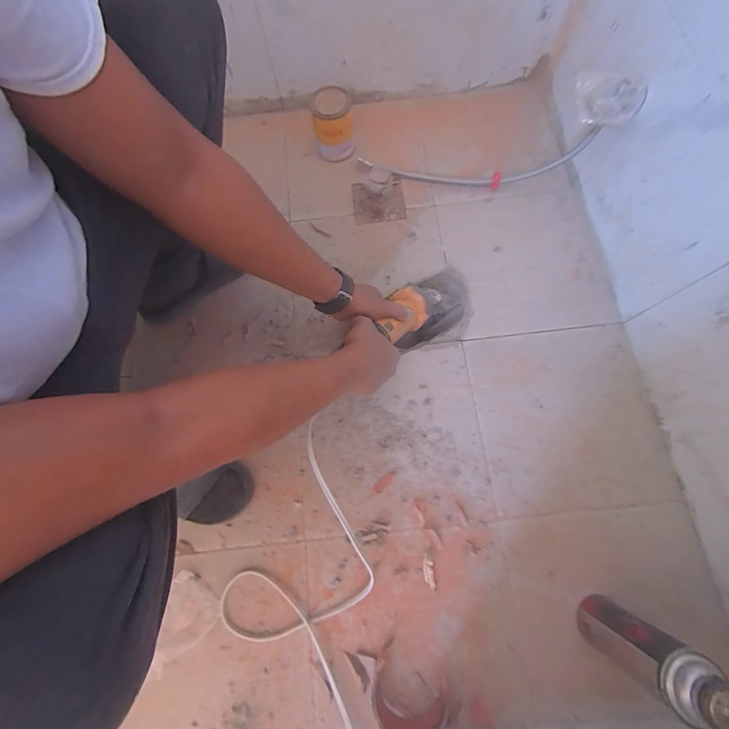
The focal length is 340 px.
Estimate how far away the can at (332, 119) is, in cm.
70.9
